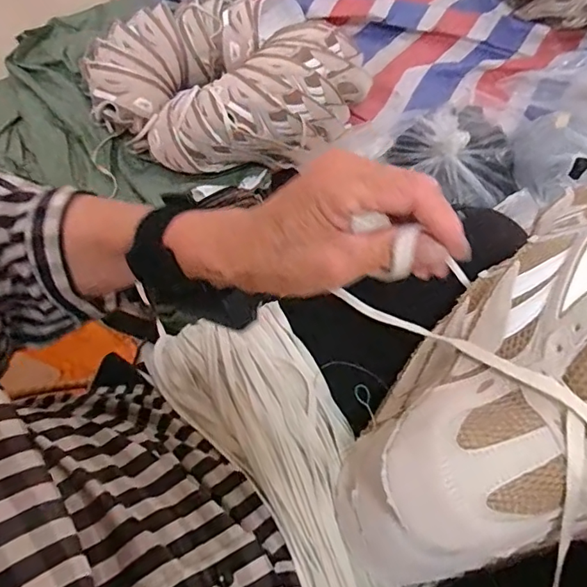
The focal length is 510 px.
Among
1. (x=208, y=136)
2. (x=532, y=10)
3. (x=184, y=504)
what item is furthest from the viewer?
(x=532, y=10)

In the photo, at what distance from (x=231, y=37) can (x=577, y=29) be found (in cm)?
82.2

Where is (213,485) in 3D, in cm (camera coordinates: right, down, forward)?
(-5.0, 11.9, 34.9)

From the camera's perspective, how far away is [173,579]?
26.4cm

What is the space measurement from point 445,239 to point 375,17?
1.117m

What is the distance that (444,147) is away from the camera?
0.908m

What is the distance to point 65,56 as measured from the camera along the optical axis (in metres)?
1.076

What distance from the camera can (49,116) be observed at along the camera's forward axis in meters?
1.041

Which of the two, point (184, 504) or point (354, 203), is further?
point (184, 504)

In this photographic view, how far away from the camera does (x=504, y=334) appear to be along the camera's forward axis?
0.962 ft

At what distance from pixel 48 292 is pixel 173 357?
118 millimetres

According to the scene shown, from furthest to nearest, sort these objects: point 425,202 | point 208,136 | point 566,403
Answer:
point 208,136, point 566,403, point 425,202

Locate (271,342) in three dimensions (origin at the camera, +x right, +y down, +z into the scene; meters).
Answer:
(-0.016, 0.035, 0.414)

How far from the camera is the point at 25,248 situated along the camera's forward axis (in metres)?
0.316

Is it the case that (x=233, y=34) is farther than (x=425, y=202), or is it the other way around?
(x=233, y=34)

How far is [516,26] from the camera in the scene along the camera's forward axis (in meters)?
1.166

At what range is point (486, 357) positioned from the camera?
293 mm

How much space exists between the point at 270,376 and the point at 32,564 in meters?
0.207

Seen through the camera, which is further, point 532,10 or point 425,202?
point 532,10

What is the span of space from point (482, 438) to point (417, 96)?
38.18 inches

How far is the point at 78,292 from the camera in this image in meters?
0.342

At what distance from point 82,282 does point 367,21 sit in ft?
3.607

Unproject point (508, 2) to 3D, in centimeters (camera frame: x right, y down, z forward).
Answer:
(55.3, -74.7, 120.6)
